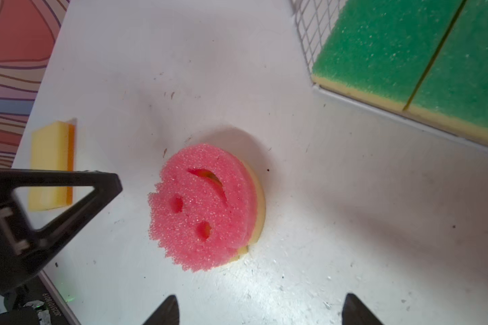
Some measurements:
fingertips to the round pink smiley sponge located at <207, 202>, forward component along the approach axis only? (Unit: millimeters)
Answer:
98 millimeters
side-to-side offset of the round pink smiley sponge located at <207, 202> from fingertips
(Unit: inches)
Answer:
left 1.7 inches
